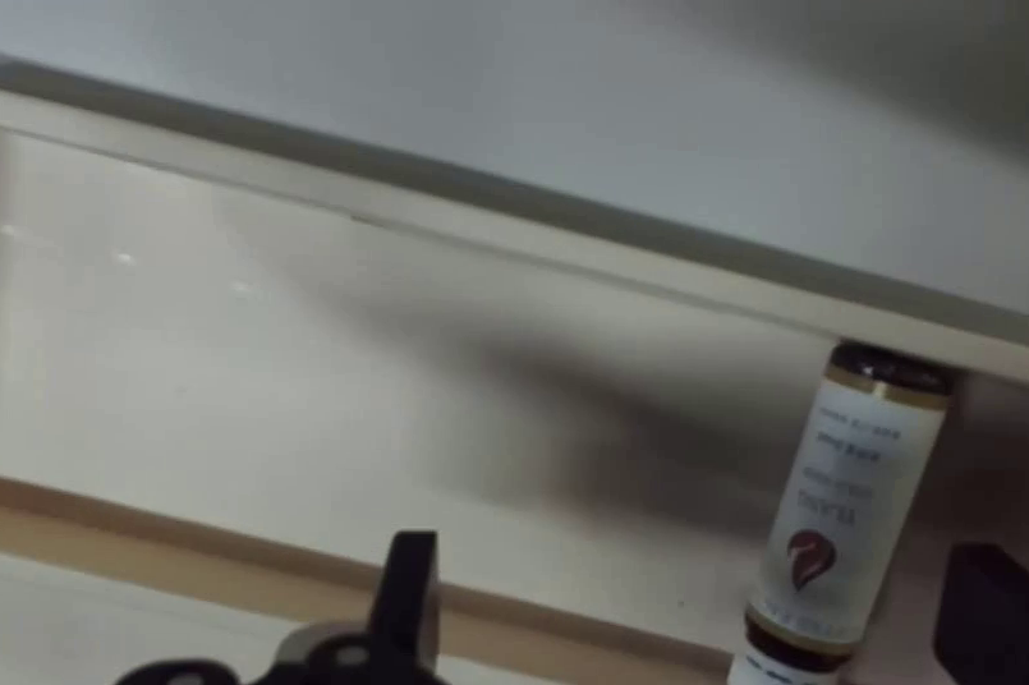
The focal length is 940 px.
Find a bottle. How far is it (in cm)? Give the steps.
Location: (886, 394)
Edges: (776, 516), (889, 558)
Size in pixels = sqrt((889 - 776)^2 + (558 - 516)^2) = 121 px
Real size: about 2.4 cm
Depth = focal length * real size / size in pixels = 940 * 2.4 / 121 = 18.6 cm
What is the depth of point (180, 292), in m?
0.197
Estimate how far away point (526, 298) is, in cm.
19.6
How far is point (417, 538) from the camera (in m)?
0.151
